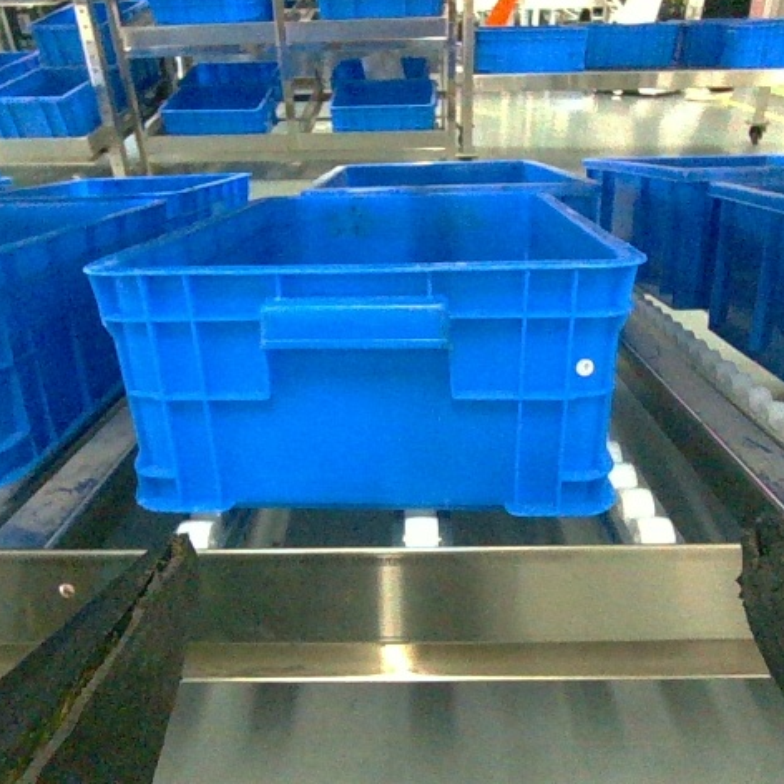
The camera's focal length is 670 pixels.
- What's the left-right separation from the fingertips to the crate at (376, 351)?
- Left: 0.9 in.
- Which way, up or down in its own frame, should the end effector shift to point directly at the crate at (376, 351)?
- Down.
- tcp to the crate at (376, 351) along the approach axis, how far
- 10.5 in.
